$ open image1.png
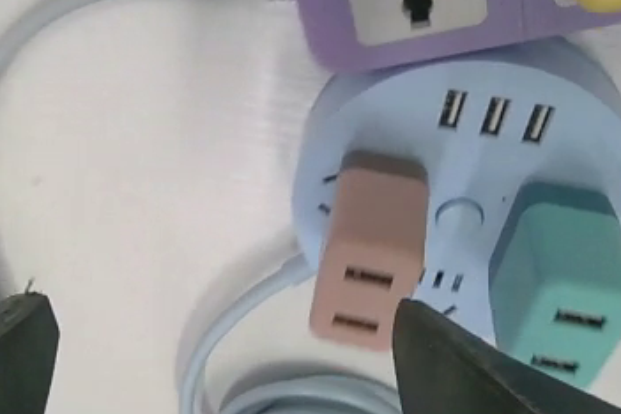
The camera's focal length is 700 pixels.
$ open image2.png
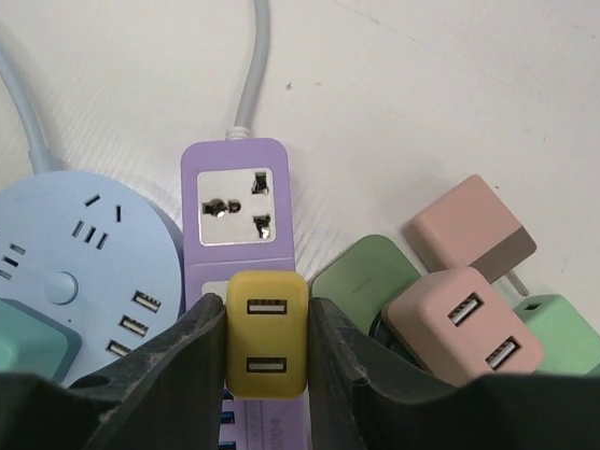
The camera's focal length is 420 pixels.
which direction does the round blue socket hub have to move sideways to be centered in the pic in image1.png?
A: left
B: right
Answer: A
